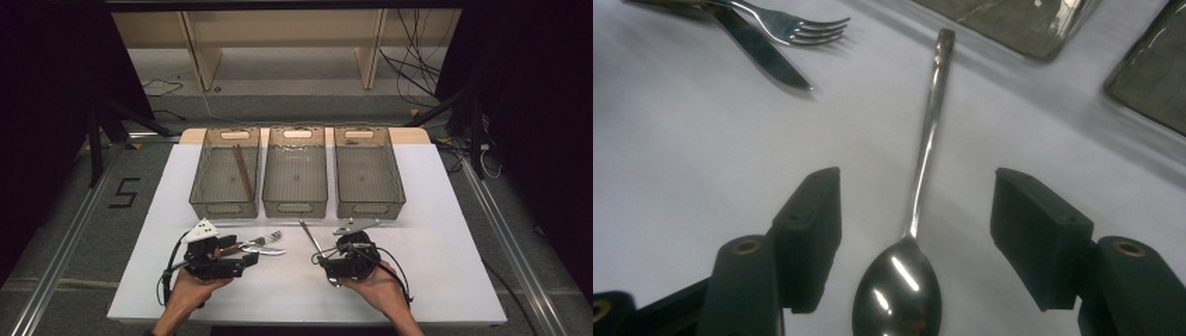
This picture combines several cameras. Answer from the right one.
What's the distance to the spoon at pixel column 921, row 182 from the camera position (cm)?
15.2
Camera-to-spot at pixel column 964, row 201 range (cm)?
14.6
Under 4.2 centimetres from the camera, the spot at pixel column 1035, row 206?
no
Taking depth into account, what's the distance between the spot at pixel column 907, row 88 and the spoon at pixel column 921, row 182 (cm)?
5.8
